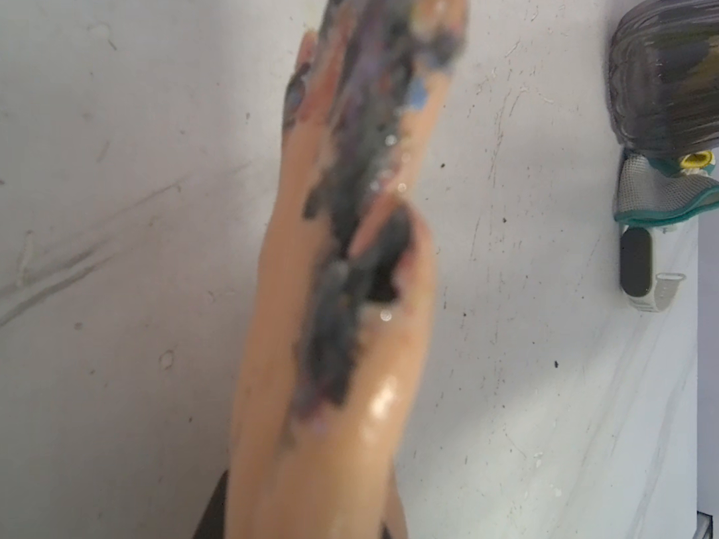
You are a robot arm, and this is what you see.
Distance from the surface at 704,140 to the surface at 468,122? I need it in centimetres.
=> 23.0 cm
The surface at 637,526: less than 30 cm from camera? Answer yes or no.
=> no
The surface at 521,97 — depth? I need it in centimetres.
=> 23.2 cm
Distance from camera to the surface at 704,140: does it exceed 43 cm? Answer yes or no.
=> no
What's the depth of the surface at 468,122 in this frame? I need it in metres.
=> 0.196 m
